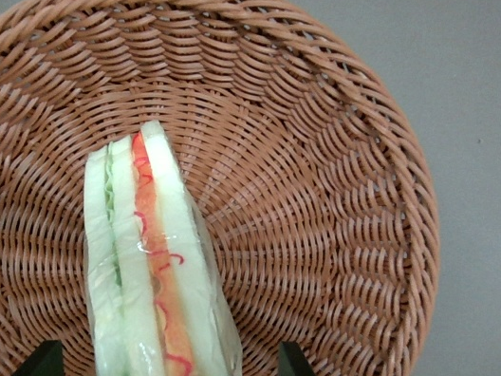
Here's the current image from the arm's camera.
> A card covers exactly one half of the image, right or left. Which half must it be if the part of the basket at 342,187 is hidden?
right
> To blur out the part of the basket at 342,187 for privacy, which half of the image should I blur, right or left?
right
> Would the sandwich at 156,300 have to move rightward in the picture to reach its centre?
yes
